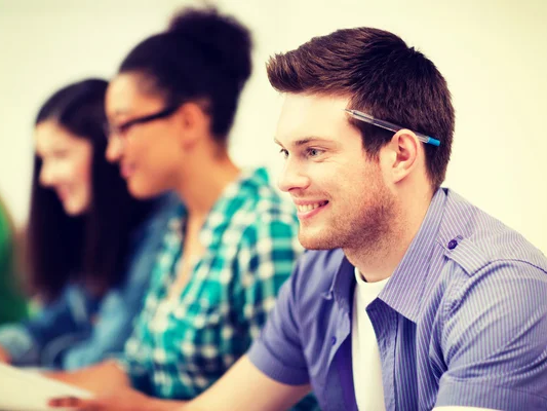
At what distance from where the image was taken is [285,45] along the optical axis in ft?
6.11

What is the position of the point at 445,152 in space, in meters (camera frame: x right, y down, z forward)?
(0.28, -0.09, 1.13)

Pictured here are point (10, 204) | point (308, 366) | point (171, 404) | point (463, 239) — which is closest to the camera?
point (463, 239)

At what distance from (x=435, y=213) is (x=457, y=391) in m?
0.30

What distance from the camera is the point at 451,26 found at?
1526 mm

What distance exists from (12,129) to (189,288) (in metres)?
1.67

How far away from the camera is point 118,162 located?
2234mm

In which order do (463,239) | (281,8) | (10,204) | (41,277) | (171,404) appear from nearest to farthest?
(463,239) → (171,404) → (281,8) → (41,277) → (10,204)

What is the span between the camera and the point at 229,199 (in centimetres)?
175

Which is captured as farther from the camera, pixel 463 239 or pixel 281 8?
pixel 281 8

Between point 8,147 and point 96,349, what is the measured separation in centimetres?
131

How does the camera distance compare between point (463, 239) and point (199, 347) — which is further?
point (199, 347)

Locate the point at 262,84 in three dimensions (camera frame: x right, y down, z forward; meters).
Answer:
(-0.03, -0.35, 1.97)

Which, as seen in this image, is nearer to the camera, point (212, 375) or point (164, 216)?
point (212, 375)

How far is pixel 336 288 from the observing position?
3.96ft

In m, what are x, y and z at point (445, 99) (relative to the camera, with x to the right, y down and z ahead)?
(0.28, -0.17, 1.10)

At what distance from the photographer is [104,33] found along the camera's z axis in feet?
8.86

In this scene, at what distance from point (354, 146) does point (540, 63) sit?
2.03 feet

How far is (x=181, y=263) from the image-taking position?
75.2 inches

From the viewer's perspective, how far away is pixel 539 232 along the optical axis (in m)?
1.46

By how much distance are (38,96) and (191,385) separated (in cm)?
170

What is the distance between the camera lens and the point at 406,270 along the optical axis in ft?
3.50

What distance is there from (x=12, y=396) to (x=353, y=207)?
2.63 ft
